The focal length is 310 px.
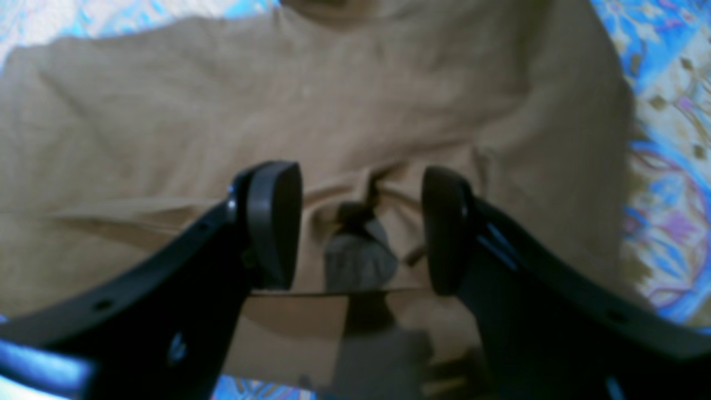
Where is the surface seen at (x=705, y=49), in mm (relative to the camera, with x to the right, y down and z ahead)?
(186, -80, 157)

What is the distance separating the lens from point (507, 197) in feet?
0.54

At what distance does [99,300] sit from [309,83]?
0.19 metres

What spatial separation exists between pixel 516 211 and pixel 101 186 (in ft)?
0.98

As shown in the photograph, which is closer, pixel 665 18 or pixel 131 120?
pixel 665 18

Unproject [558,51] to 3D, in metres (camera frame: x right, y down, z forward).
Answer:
(0.118, -0.087, 0.176)

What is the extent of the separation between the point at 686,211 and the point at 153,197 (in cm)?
32.1

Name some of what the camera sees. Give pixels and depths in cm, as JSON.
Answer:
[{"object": "shirt", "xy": [333, 111], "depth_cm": 20.4}]

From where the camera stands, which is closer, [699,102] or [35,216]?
[699,102]

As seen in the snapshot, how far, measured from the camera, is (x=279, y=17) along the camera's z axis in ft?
0.78

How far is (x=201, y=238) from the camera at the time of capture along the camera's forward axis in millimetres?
74

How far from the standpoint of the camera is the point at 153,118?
24.5cm

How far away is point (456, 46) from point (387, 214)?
0.12 metres

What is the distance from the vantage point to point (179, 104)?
242 mm

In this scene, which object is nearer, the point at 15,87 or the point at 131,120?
the point at 131,120

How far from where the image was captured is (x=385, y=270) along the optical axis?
163 millimetres

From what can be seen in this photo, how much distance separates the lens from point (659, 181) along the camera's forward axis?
151 mm

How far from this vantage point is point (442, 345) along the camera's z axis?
15.4 centimetres
